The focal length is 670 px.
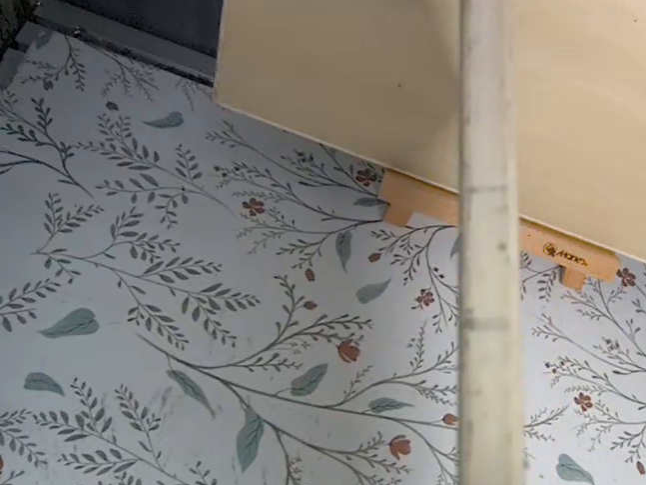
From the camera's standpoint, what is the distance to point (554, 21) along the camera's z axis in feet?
1.40

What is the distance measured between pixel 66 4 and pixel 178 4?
0.10m

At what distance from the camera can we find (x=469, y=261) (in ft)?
0.29

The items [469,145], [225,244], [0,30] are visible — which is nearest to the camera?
[469,145]

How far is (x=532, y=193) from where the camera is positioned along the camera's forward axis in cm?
49.1

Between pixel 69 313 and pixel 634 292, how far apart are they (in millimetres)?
427

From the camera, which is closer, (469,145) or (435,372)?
(469,145)

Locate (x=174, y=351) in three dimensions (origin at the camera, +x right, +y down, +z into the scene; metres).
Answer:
(-0.092, 0.069, 0.473)

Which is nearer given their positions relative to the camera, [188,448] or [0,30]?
[188,448]

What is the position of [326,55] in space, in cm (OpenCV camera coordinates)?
(0.8, -11.4, 47.6)

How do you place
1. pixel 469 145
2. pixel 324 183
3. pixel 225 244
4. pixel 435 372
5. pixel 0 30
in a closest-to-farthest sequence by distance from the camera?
pixel 469 145, pixel 435 372, pixel 225 244, pixel 324 183, pixel 0 30

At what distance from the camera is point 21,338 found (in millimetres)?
468

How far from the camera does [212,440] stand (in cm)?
44.5

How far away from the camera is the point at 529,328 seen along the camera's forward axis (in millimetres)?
511

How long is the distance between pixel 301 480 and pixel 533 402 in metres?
0.18

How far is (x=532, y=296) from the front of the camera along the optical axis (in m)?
0.53

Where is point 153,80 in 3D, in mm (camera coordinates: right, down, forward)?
(-122, -113, 586)

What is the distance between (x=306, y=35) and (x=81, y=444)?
0.28m

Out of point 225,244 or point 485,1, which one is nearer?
point 485,1

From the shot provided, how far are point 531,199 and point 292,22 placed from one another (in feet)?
0.66

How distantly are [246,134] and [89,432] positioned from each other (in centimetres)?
24.1

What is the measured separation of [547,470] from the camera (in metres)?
0.45

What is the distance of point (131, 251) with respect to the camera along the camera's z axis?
50.7cm
